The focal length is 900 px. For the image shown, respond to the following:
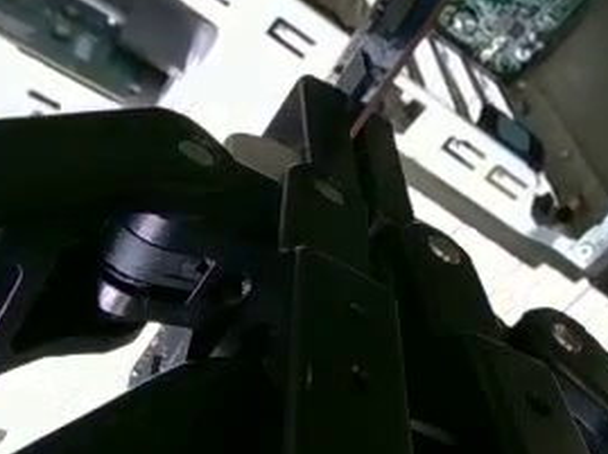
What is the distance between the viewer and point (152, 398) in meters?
0.08

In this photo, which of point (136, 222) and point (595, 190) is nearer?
point (136, 222)

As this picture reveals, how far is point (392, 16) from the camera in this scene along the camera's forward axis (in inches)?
6.01

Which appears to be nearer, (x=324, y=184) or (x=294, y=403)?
(x=294, y=403)

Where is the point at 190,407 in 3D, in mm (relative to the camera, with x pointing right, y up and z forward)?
(-10, -16, 82)

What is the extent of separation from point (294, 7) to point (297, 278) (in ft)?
0.41

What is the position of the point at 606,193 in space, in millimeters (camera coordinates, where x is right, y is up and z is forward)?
(100, 11, 294)

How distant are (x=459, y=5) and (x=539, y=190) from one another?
15.6 cm

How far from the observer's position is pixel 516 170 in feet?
0.75

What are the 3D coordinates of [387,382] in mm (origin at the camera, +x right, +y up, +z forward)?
(8, -14, 84)

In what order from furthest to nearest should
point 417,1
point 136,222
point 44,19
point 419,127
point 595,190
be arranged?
point 44,19, point 595,190, point 419,127, point 417,1, point 136,222

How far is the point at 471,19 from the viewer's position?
0.37m

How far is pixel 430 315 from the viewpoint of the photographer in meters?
0.11

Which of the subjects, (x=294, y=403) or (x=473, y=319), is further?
(x=473, y=319)

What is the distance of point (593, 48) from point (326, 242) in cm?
27.6

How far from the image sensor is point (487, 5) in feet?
1.21

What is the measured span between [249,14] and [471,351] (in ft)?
0.43

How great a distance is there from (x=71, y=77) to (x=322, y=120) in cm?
19.6

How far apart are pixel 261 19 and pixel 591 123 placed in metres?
0.16

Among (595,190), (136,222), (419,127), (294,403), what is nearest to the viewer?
(294,403)

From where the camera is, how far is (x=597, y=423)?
0.11 metres

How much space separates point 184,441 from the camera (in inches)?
3.09

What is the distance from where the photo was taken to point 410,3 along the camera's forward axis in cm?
15.1
